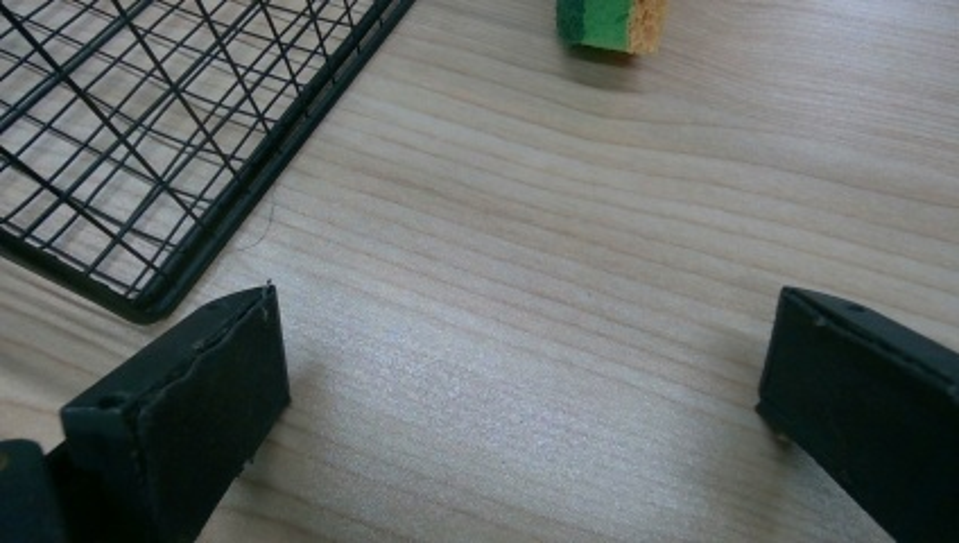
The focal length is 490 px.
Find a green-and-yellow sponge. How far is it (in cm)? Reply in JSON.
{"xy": [618, 26], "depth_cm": 11.8}
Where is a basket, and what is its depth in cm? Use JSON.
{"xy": [148, 82], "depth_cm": 13.3}
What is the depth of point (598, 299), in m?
0.104
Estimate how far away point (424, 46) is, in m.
0.139
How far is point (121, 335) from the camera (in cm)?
10.1
